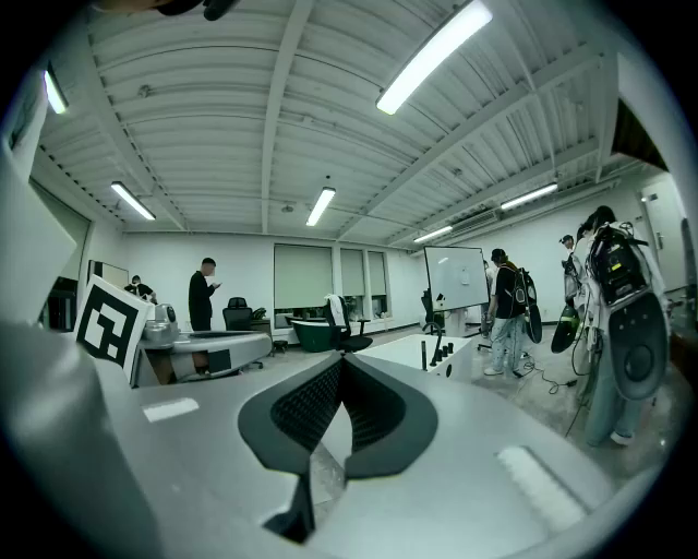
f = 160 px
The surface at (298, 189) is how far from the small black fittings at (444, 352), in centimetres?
280.7
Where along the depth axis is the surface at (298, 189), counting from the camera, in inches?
94.6
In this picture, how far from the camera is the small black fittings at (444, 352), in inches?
42.4
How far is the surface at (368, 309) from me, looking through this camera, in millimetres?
4564
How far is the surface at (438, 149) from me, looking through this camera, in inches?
61.1
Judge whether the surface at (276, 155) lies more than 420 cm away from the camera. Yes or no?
No.
